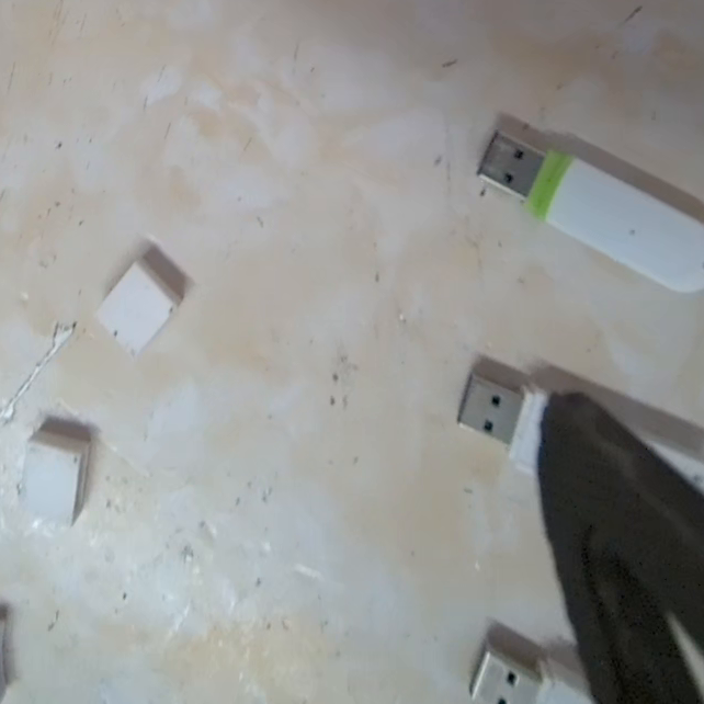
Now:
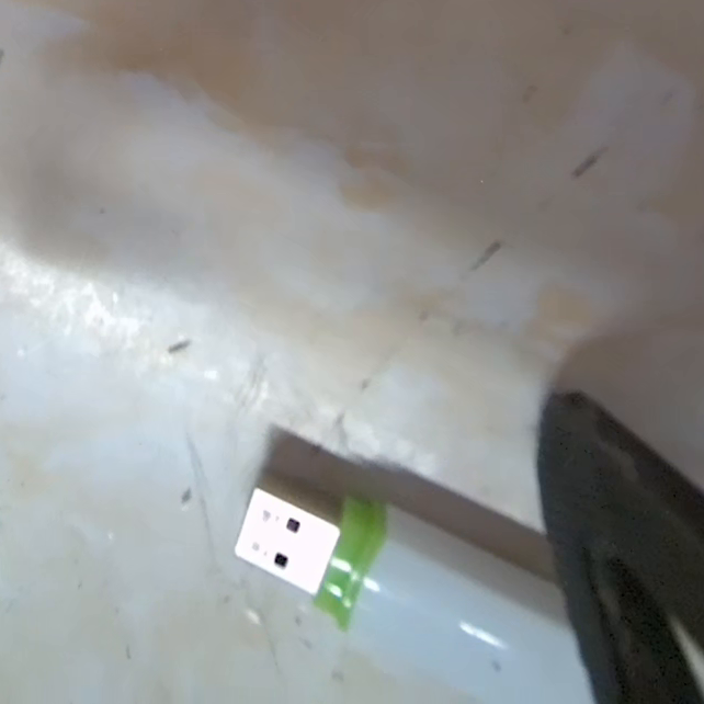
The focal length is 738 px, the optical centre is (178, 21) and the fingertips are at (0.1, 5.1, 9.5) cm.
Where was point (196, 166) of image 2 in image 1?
out of view
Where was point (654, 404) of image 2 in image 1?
out of view
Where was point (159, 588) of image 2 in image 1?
[408, 227]
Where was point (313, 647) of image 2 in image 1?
[506, 263]
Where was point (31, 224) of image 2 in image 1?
out of view
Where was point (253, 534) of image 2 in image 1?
[490, 166]
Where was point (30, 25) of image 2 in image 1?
out of view
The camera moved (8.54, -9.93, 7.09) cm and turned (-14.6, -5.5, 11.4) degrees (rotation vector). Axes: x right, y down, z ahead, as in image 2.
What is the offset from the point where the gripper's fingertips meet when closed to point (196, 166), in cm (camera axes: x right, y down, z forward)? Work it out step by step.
In image 1: out of view, so can't triangulate
Depth ≈ 10.5 cm
Right of the camera ≈ 0.3 cm
Down from the camera ≈ 1.9 cm
Offset = (right, down, depth) - fingertips = (0.3, 1.9, 10.5) - (0.1, 5.1, 9.5) = (0.2, -3.2, 1.0) cm
Between the fingers? no
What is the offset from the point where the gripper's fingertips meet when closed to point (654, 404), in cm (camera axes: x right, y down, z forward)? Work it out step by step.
In image 1: out of view, so can't triangulate
Depth ≈ 9.3 cm
Right of the camera ≈ 6.0 cm
Down from the camera ≈ 4.5 cm
Offset = (right, down, depth) - fingertips = (6.0, 4.5, 9.3) - (0.1, 5.1, 9.5) = (5.9, -0.6, -0.2) cm
Between the fingers? no
